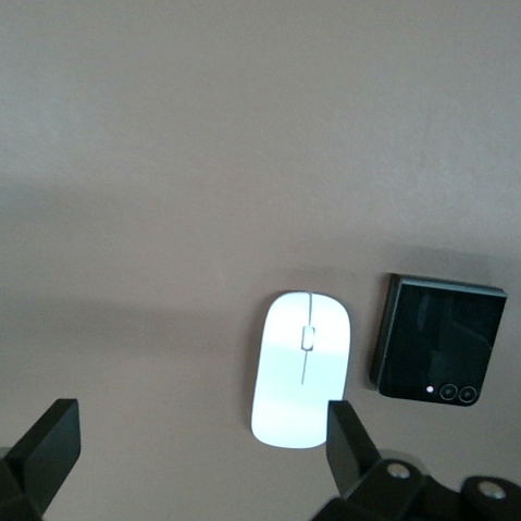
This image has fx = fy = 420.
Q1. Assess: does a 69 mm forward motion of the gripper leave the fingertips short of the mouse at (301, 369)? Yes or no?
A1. yes

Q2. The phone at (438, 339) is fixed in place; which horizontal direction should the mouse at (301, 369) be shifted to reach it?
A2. right

